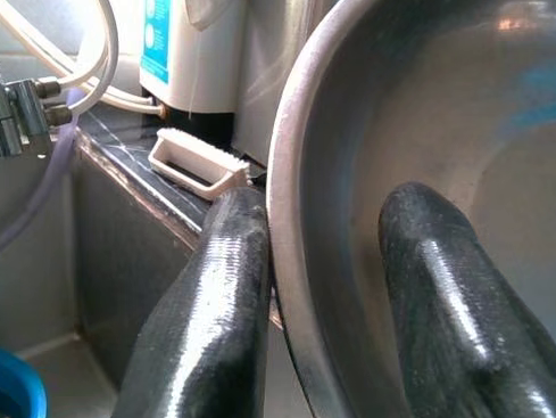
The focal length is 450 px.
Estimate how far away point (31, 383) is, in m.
0.35
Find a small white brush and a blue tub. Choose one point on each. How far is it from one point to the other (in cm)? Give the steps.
Small white brush: at (198, 161), depth ≈ 30.8 cm
Blue tub: at (34, 398), depth ≈ 33.9 cm
Offset across the image ≈ 22.3 cm
Depth offset = 33.9 - 30.8 = 3.1 cm
Distance = sqrt(offset across the image^2 + depth offset^2) = sqrt(22.3^2 + 3.1^2) = 22.5 cm
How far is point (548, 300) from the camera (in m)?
0.12
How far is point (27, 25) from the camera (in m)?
0.31
